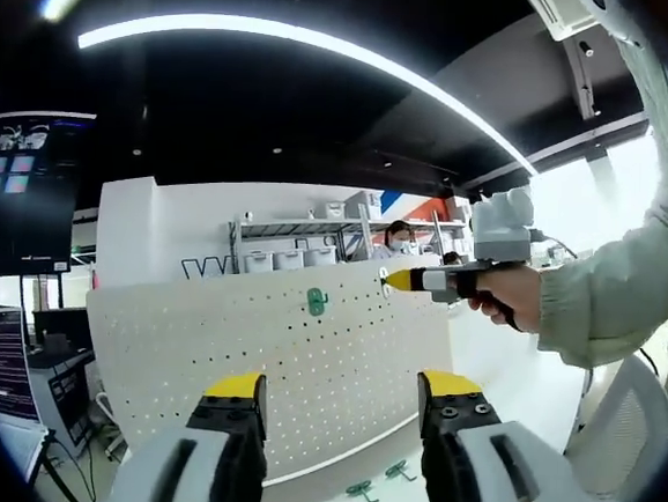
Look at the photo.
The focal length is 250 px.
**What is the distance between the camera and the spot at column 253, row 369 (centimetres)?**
roughly 31.4 cm

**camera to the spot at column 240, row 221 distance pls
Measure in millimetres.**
roughly 2190 mm

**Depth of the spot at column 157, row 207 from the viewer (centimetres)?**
roughly 230.1 cm

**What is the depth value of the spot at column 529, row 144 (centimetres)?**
roughly 311.4 cm

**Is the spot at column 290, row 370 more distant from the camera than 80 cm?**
no

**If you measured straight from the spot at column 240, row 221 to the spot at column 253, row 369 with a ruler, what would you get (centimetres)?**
roughly 207.5 cm

